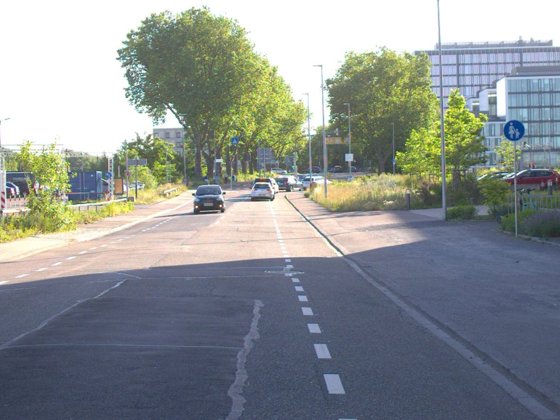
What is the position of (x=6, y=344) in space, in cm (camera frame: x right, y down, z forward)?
(-271, 133, 1220)

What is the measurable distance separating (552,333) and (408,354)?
2.09 metres

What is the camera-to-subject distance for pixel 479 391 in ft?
32.4

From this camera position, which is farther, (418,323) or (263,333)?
(418,323)

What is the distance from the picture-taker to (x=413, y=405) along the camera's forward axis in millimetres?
9170

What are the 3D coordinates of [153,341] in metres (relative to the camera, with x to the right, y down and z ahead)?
(-1.24, 1.28, 12.06)

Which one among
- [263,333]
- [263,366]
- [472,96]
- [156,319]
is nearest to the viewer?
[263,366]

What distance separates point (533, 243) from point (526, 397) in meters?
23.5

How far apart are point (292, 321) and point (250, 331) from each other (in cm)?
155

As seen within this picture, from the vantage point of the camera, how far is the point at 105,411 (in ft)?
27.8

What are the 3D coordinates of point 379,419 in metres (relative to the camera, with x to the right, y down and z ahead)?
(0.69, 1.43, 8.49)

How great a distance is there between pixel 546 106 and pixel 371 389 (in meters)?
25.5

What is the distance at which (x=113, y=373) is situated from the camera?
10156mm

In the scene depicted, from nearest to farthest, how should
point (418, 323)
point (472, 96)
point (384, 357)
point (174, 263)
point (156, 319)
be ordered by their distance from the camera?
point (384, 357)
point (156, 319)
point (418, 323)
point (174, 263)
point (472, 96)

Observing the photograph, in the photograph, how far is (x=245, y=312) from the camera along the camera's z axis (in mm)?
15569

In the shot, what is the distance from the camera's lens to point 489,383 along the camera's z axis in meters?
10.3

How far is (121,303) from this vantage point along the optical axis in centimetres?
1624

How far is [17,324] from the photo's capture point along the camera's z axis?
14.3 meters

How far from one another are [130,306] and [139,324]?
6.49 ft

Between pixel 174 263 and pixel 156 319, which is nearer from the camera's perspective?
pixel 156 319

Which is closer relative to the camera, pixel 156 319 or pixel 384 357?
pixel 384 357

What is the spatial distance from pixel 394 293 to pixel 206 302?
14.5 feet

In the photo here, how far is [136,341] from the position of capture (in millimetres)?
12042
